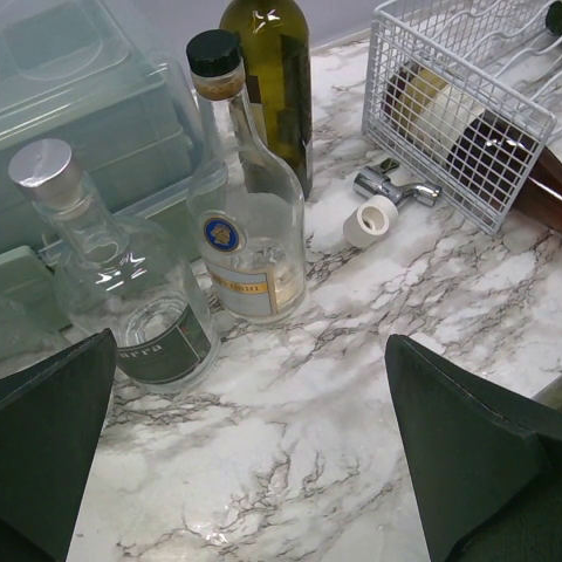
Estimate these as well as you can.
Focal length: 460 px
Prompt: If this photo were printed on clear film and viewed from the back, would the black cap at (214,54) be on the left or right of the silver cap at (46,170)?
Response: Left.

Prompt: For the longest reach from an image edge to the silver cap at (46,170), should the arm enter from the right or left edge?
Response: Right.

